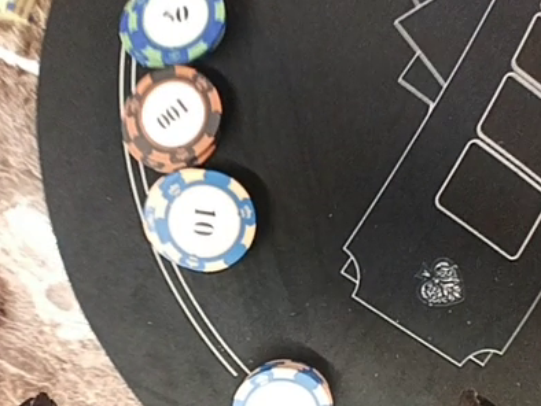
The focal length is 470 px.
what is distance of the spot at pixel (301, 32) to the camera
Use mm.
188 mm
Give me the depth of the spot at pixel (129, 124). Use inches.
7.3 in
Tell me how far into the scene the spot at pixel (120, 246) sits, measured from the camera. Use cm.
19.5 cm
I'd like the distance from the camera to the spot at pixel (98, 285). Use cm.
19.7 cm
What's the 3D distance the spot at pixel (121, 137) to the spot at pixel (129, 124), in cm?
1.3 cm
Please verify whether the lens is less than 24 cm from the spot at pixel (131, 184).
yep
